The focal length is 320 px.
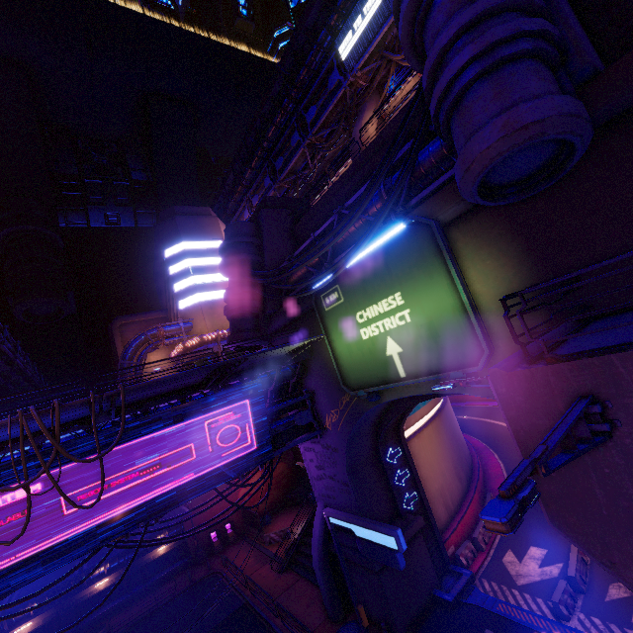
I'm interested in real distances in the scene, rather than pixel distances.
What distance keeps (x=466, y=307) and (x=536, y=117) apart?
5.51 meters

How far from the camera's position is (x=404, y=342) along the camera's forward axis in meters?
12.6

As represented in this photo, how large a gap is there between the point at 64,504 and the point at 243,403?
7.39 meters

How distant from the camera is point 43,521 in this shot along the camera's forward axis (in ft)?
36.2

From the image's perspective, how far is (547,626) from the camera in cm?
1455

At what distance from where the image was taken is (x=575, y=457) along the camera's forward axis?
147 inches

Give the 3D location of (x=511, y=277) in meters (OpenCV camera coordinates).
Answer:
(6.04, -1.21, 9.78)

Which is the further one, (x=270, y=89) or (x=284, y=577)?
(x=270, y=89)

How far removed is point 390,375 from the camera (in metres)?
13.5

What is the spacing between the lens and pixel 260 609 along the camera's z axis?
72.0 ft

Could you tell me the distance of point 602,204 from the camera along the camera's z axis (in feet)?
25.9

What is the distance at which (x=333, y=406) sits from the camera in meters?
18.0

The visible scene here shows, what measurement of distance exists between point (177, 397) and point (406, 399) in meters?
11.5

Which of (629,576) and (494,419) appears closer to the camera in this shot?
(629,576)

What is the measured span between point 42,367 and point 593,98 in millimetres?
65935

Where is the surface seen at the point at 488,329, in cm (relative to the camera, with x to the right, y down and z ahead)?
(575, 45, 1061)

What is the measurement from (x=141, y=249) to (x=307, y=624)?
70833 mm

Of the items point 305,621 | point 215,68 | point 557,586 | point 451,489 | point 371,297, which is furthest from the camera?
point 215,68

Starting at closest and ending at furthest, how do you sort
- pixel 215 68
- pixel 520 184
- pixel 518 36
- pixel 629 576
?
pixel 629 576 → pixel 518 36 → pixel 520 184 → pixel 215 68

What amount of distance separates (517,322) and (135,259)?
74427 mm

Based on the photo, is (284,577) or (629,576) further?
(284,577)

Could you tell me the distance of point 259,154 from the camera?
147 ft

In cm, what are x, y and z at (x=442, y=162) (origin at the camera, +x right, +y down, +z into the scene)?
(450, -549, 1130)
